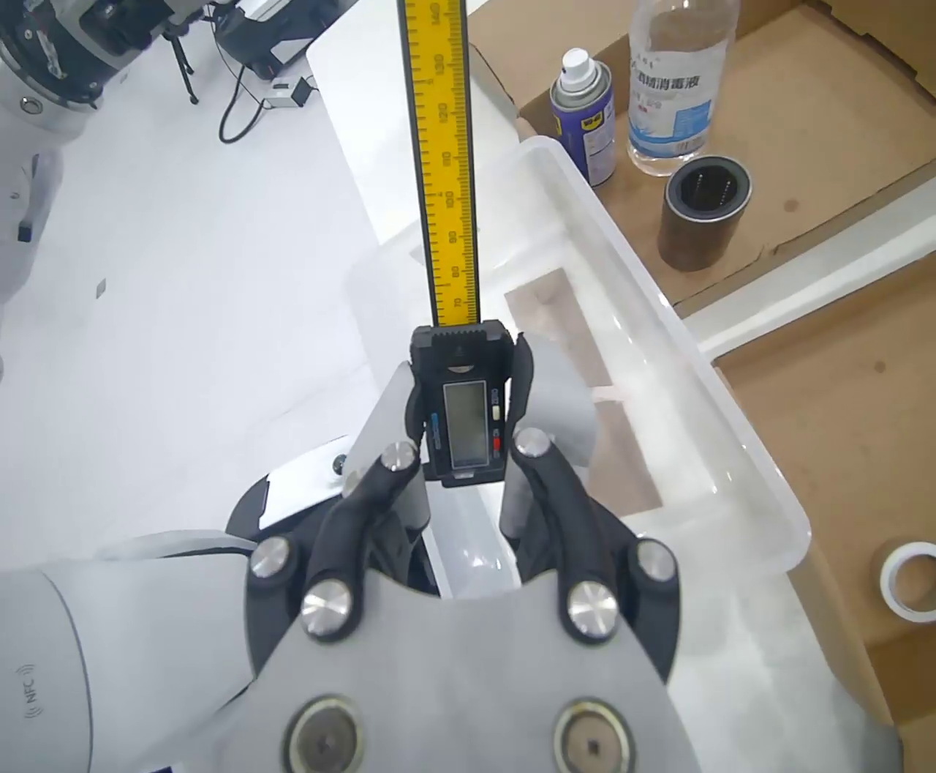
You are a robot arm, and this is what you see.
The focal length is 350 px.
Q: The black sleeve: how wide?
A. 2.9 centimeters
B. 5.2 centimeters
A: B.
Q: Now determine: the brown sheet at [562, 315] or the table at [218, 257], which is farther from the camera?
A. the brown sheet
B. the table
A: B.
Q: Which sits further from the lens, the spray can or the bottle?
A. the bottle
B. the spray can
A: B.
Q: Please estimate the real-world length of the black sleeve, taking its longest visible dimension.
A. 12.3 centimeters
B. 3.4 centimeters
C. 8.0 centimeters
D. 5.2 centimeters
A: C.
